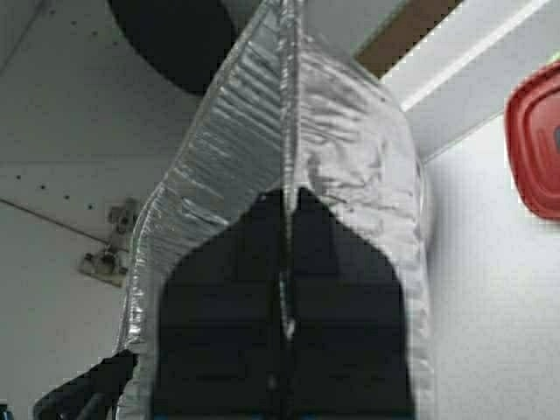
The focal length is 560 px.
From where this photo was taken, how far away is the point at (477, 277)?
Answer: Approx. 53.8 cm
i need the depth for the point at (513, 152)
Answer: Approx. 52.1 cm
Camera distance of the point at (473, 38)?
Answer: Approx. 59.9 cm
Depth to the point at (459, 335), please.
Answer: Approx. 52.7 cm
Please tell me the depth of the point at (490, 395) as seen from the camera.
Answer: Approx. 46.2 cm
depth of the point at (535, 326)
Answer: Approx. 45.0 cm
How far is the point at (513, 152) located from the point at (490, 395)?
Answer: Approx. 21.8 cm
